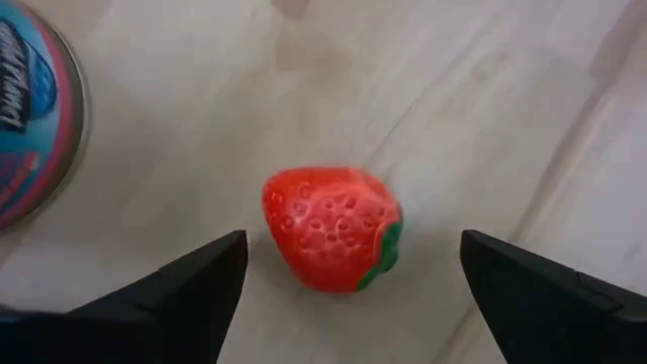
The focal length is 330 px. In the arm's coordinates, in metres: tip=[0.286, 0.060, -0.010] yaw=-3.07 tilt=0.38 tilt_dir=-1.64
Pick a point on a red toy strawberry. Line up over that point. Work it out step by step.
Red toy strawberry: pixel (332, 232)
Spot straight below the gripper: (356, 242)
Error right in the image ~ -0.009 m
Error up in the image ~ 0.005 m
Image right, in the arm's axes = (cos(yaw), sin(yaw)) = (cos(-3.07), sin(-3.07)) = (-0.997, -0.072)
Image up, in the arm's axes = (-sin(yaw), cos(yaw)) = (0.072, -0.997)
Move = error right * image right + error up * image up = -0.009 * (-0.997, -0.072) + 0.005 * (0.072, -0.997) = (0.009, -0.004) m
New position = tip + move = (0.286, 0.060) + (0.009, -0.004) = (0.295, 0.056) m
Length of the move = sqrt(0.009**2 + (-0.004)**2) = 0.010 m
Lined up before the move (within 0.02 m)? 0.010 < 0.02, so yes
